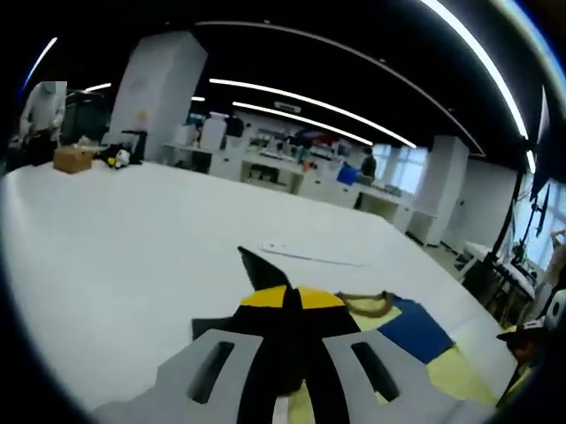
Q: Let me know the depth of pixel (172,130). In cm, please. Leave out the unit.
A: 218.8
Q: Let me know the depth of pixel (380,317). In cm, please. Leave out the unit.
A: 28.0
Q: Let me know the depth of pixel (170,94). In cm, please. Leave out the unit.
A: 189.3
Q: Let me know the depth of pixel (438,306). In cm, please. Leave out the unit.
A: 32.8
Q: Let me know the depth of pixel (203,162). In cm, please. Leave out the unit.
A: 247.8
